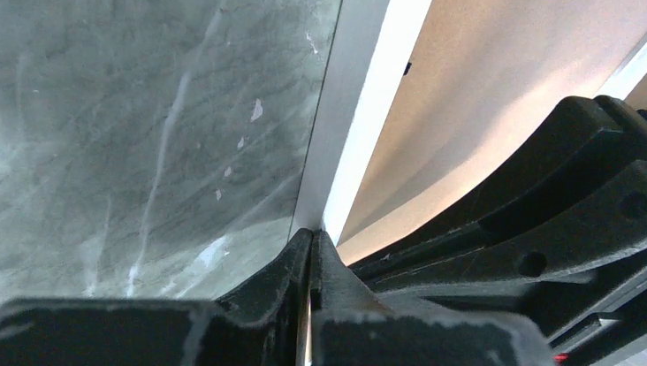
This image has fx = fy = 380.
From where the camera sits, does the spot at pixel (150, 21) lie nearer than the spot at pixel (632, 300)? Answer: Yes.
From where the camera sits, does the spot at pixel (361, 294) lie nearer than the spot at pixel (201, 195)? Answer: Yes.
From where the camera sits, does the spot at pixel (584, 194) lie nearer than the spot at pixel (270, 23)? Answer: No.
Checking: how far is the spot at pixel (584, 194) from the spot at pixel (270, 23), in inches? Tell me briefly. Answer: approx 4.6 in
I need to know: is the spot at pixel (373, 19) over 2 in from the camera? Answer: Yes.
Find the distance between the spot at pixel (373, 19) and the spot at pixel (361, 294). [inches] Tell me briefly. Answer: Close to 2.6 in.
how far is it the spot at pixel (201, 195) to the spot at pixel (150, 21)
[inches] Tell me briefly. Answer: Around 2.1 in, point to point.
